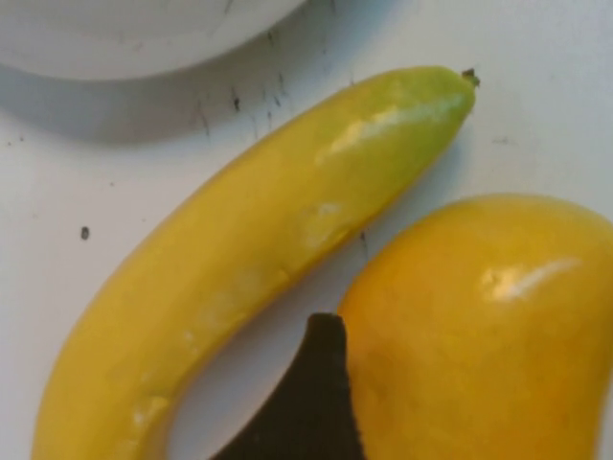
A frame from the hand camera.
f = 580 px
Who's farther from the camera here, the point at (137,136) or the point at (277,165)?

the point at (137,136)

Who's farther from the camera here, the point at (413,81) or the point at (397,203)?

the point at (397,203)

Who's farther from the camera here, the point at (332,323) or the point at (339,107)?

the point at (339,107)

